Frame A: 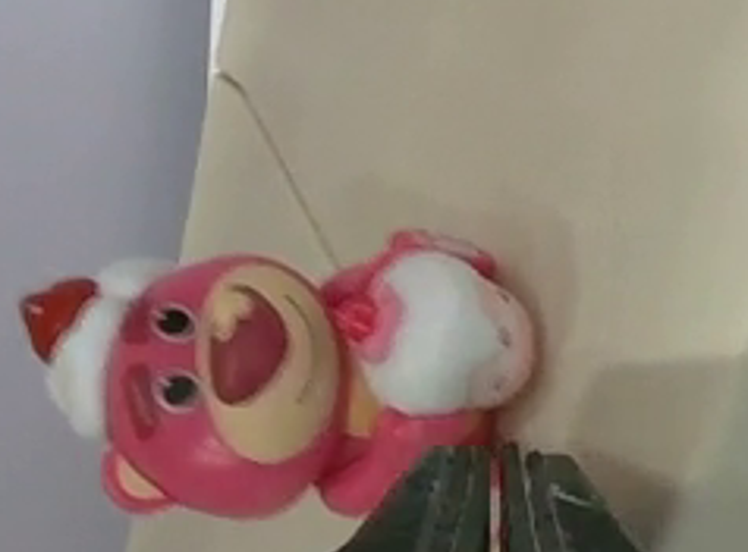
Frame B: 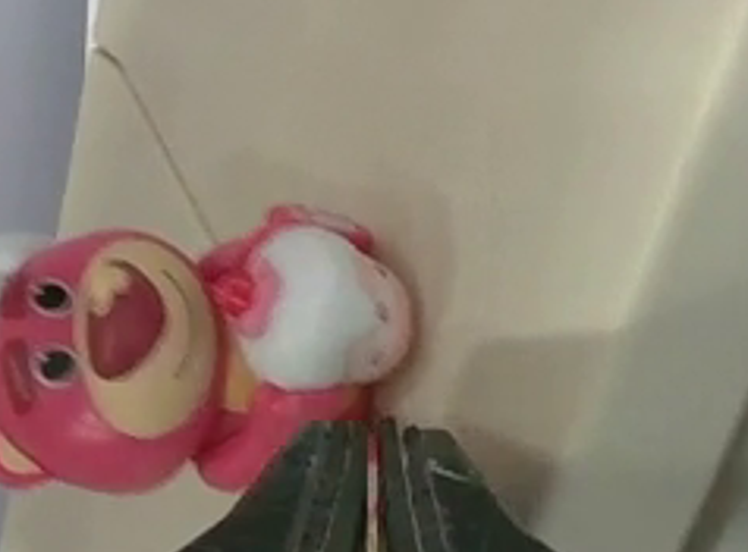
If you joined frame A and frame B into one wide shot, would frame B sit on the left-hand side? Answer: no
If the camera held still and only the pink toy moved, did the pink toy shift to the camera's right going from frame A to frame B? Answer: no
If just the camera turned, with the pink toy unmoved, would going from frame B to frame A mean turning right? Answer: no
